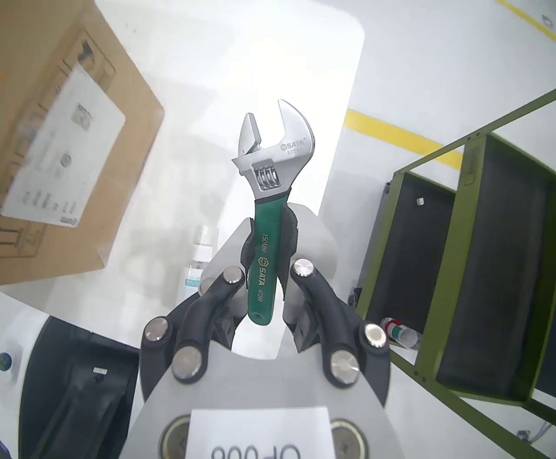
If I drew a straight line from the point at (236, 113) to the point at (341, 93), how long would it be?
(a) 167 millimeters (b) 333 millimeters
(a)
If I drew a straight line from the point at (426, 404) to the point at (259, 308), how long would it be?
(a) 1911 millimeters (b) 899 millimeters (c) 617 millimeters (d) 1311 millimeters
(d)
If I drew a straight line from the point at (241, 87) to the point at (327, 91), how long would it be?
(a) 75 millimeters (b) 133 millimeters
(b)
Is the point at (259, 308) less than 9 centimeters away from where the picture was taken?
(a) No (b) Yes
(a)
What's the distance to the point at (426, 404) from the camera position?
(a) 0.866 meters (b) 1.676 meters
(a)
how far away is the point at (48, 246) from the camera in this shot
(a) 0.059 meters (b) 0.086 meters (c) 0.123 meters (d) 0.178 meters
(d)
